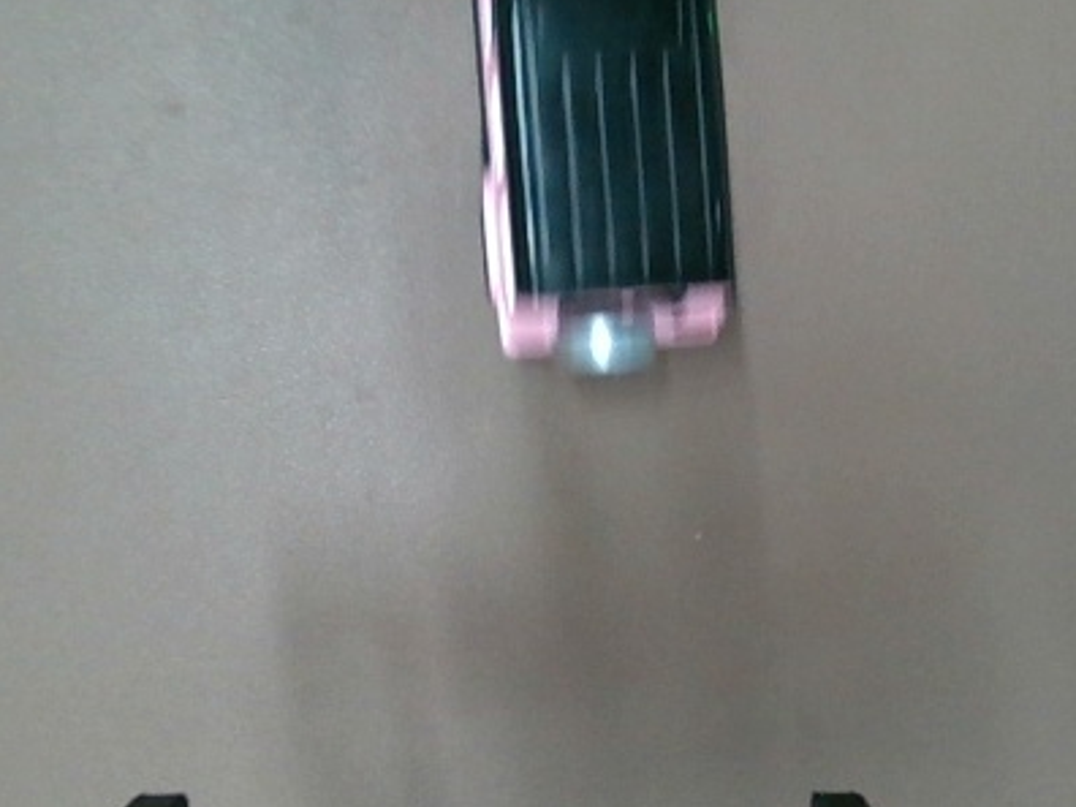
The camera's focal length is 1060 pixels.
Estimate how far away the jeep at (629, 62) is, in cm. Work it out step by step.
Physical size ≈ 4.9 cm
Endpoints: (480, 64), (719, 62)
Size in pixels = √((719 - 480)² + (64 - 62)²) = 239 px
Depth = focal length · physical size / size in pixels = 1060 · 4.9 / 239 = 21.7 cm
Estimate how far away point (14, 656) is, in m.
0.240
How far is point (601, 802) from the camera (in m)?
0.250
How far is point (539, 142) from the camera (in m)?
0.209
